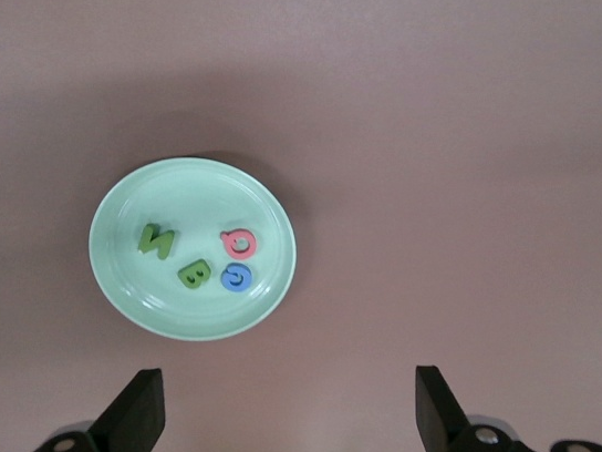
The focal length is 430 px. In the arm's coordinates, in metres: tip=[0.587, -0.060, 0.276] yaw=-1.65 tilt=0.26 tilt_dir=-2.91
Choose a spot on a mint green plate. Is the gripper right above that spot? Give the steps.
Mint green plate: pixel (196, 197)
Spot straight below the gripper: (280, 178)
Error right in the picture: about -0.084 m
Error up in the picture: about -0.015 m
Picture right, in the arm's axes = (cos(yaw), sin(yaw)) = (cos(-1.65), sin(-1.65)) = (-0.079, -0.997)
Picture up, in the arm's axes = (-sin(yaw), cos(yaw)) = (0.997, -0.079)
Move = error right * picture right + error up * picture up = -0.084 * (-0.079, -0.997) + (-0.015) * (0.997, -0.079) = (-0.008, 0.085) m
New position = tip + move = (0.587, -0.060) + (-0.008, 0.085) = (0.579, 0.025) m
Distance to move = sqrt((-0.008)^2 + 0.085^2) = 0.085 m
Lined up (within 0.02 m)? 0.085 >= 0.02, so no
